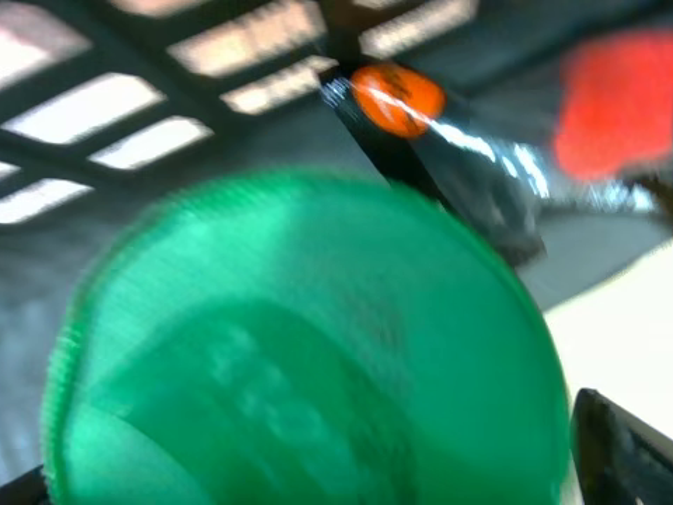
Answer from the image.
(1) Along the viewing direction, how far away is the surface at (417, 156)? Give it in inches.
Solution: Around 5.1 in
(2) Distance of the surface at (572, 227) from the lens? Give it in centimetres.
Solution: Around 12.7 cm
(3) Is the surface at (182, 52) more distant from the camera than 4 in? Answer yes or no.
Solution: No
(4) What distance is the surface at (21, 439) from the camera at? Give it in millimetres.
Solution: Around 157 mm
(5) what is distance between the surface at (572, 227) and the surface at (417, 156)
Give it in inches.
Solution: Around 2.0 in
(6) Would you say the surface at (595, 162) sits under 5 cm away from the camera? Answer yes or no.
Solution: No
